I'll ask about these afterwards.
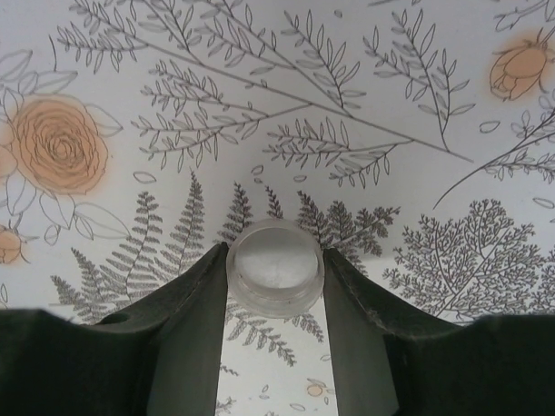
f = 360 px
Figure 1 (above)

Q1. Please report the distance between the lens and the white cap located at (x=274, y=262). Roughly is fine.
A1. 0.15 meters.

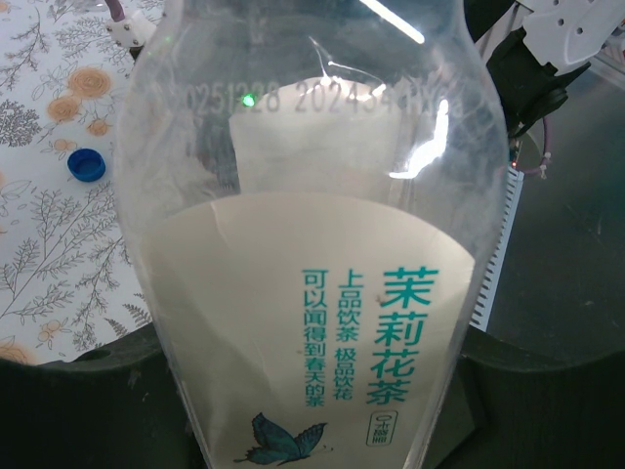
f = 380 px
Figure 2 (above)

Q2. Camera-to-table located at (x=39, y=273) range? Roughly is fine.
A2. 0.33 meters.

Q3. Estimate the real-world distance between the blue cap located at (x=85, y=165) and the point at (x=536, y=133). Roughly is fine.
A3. 0.58 meters.

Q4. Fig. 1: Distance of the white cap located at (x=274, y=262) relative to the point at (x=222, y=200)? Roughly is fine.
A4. 0.03 meters.

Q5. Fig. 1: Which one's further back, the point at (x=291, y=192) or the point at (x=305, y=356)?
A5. The point at (x=305, y=356).

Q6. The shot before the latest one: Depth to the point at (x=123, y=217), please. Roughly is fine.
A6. 0.15 meters.

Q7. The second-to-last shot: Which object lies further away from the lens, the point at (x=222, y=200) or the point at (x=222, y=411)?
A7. The point at (x=222, y=411).

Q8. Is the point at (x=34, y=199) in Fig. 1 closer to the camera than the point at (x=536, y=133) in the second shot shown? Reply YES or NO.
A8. YES.

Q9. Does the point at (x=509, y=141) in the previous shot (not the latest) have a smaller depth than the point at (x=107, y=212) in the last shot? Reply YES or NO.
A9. YES.

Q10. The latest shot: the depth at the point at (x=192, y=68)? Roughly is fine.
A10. 0.06 meters.

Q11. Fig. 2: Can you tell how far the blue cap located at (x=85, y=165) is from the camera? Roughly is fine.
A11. 0.37 meters.

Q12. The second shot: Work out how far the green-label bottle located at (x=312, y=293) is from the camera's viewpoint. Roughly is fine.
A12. 0.06 meters.

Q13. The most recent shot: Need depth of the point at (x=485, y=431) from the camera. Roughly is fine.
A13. 0.06 meters.

